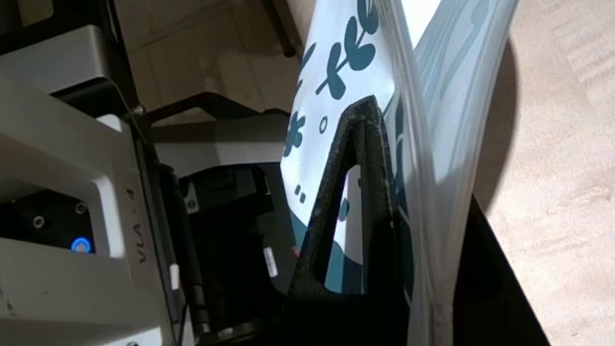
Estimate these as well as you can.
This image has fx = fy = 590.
Q: Ranking the spot at pixel [508, 170] and the spot at pixel [142, 147] by distance from the camera, which comes out farther?
A: spot at pixel [142, 147]
Q: Distance of the spot at pixel [80, 153] relative to the spot at pixel [508, 170]? Use cm. Digits only.
A: 28.9
Q: Less than 20 cm between the lens and the spot at pixel [537, 238]? True or false?
A: false
Q: i need the depth for the spot at pixel [60, 59]
Use cm. Digits only.
A: 51.7
Q: How much further from the lens than the spot at pixel [518, 225] is the spot at pixel [80, 153]? Use cm. Digits only.
A: 12.1
